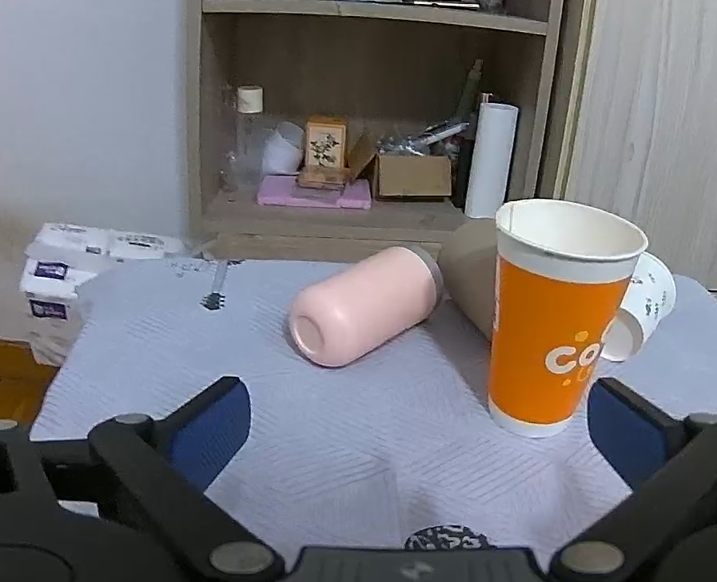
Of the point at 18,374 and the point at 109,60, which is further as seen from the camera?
the point at 18,374

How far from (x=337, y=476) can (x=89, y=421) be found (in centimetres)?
15.8

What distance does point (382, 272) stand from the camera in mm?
426

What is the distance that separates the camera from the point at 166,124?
1.099 meters

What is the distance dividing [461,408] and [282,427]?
0.118 meters

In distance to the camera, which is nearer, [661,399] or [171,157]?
[661,399]

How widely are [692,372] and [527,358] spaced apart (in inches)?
7.75

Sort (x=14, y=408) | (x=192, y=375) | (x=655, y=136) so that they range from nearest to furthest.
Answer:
(x=192, y=375), (x=655, y=136), (x=14, y=408)

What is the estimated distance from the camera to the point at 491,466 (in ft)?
1.110

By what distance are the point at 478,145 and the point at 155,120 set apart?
0.639 metres

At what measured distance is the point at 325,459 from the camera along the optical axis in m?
0.337

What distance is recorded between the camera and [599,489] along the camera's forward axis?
320 mm

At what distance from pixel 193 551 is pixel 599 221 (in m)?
0.336

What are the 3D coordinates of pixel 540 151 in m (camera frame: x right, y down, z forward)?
(0.255, -0.196, 0.795)

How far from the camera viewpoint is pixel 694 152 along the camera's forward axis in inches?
28.60

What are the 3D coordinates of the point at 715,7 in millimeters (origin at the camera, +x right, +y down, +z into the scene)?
(472, -375, 625)

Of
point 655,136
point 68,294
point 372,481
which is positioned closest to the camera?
point 372,481

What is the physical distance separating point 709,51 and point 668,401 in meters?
0.541

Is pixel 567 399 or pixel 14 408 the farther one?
pixel 14 408

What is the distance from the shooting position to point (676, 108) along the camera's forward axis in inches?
27.41

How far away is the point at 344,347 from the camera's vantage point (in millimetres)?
398

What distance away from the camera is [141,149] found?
1123mm

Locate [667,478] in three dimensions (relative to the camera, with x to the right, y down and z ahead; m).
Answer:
(0.043, 0.027, 0.073)
